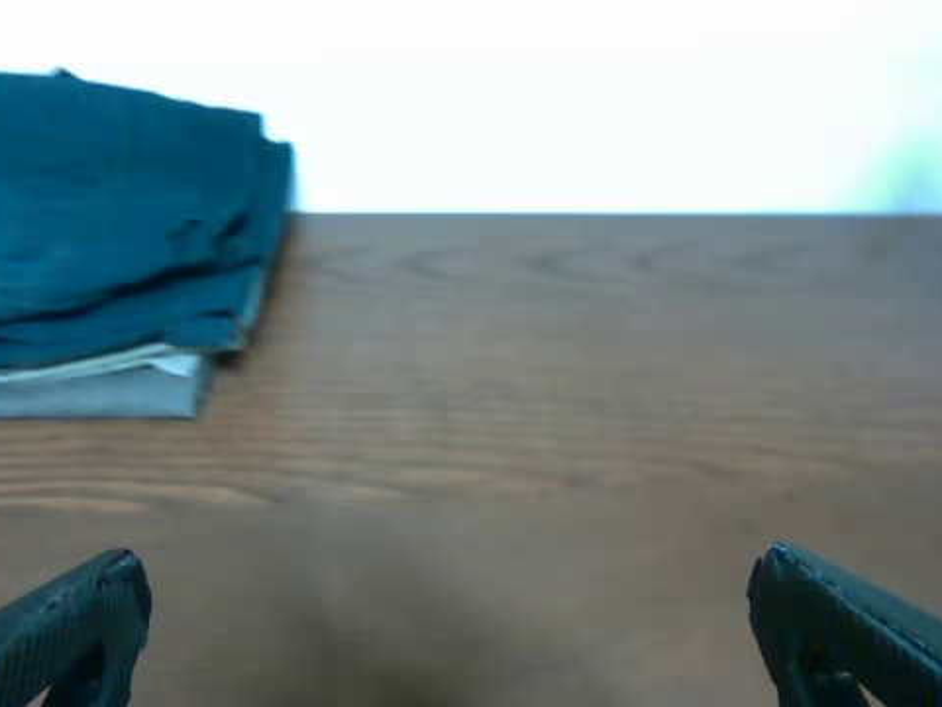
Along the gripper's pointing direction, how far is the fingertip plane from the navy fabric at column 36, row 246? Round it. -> 30 cm
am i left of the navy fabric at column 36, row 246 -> No
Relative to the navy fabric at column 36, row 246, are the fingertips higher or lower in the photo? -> Lower
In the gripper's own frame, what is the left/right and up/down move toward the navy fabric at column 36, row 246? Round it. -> Left 25 cm, down 4 cm
